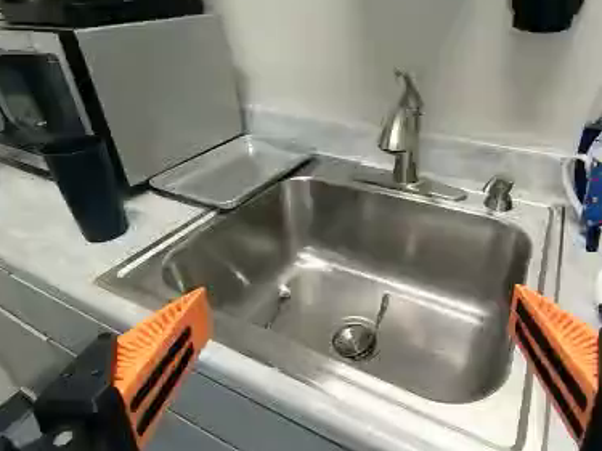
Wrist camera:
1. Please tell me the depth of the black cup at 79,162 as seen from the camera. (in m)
About 0.558 m.
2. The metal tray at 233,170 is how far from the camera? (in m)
Roughly 0.869 m from the viewpoint.
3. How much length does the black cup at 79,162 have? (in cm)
Around 17.4 cm, longest side.
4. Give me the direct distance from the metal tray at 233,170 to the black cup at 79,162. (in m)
~0.337 m
